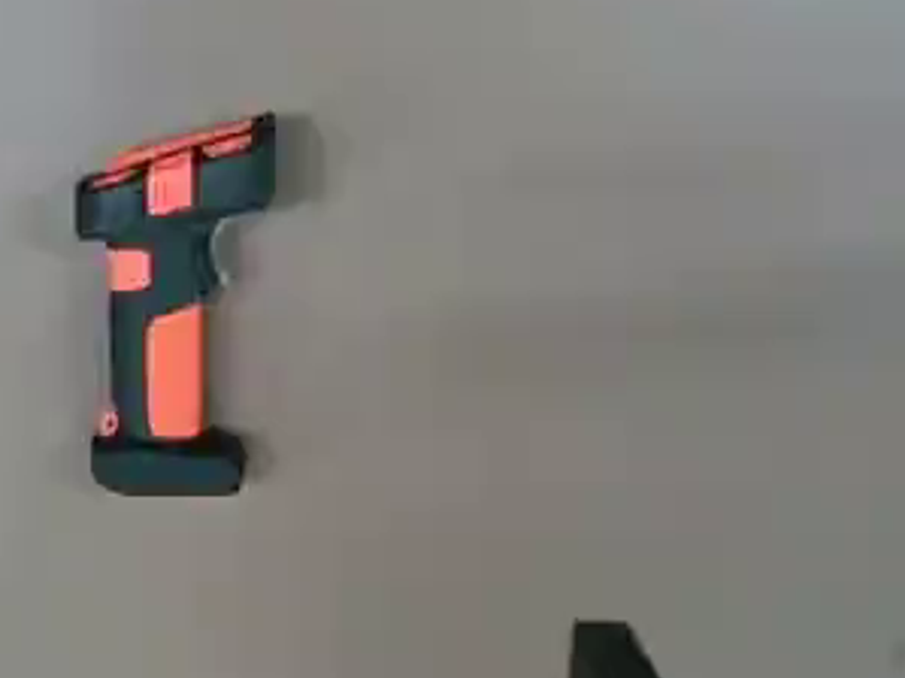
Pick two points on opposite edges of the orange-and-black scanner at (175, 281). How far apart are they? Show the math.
True size ~ 18.3 cm
Edge pixels: (175, 137), (175, 494)
Apparent size = 494 - 137 = 357 px
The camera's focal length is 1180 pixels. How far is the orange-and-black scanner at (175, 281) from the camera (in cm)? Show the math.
Depth = focal length * true size / apparent size = 1180 * 18.3 / 357 = 60.5 cm
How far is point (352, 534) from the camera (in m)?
0.635
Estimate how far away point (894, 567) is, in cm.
63.6
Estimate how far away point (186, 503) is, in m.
0.633
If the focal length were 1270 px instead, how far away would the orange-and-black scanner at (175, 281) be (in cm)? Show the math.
Depth = focal length * true size / apparent size = 1270 * 18.3 / 357 = 65.1 cm
